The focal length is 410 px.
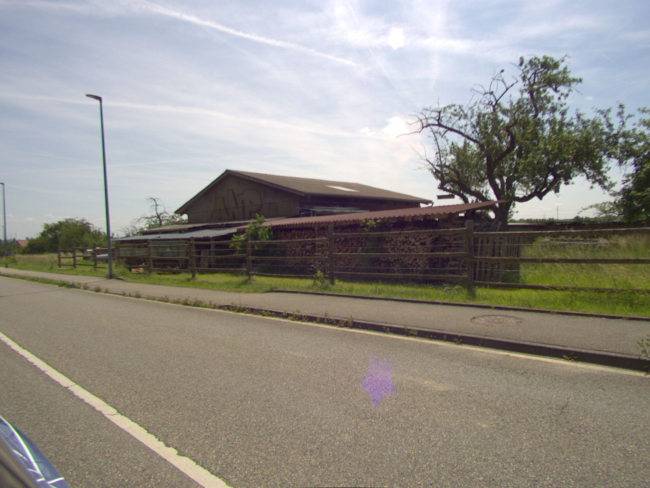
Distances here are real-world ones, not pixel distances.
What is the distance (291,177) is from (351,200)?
8.82 metres

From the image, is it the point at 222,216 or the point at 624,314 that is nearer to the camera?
the point at 624,314

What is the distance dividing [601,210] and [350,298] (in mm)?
20321

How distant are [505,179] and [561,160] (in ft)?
17.5

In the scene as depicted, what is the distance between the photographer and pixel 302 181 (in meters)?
32.5

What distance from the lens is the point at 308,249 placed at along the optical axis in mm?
17004

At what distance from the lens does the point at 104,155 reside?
62.7ft

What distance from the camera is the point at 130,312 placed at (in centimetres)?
973

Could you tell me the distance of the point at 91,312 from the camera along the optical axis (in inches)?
396

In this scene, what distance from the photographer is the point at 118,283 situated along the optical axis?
17.8 m

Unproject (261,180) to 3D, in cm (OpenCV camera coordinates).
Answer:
(-448, -434, 2889)

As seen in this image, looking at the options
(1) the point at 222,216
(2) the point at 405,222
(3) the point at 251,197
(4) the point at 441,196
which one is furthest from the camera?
(1) the point at 222,216

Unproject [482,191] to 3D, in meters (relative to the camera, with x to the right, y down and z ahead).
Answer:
(7.25, -2.34, 18.24)

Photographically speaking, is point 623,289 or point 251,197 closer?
point 623,289

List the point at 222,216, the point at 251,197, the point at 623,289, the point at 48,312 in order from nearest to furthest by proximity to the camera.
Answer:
the point at 623,289
the point at 48,312
the point at 251,197
the point at 222,216

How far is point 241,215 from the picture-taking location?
98.9 feet

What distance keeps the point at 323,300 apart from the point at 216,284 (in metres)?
6.21

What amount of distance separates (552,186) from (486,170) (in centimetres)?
392

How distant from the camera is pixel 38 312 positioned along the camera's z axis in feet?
34.0

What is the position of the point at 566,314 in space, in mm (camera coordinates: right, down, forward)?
(3802, 1070, 6191)

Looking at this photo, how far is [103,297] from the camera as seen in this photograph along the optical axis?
13458mm

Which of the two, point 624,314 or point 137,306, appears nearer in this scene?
point 624,314

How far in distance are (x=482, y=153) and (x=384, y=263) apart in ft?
26.9
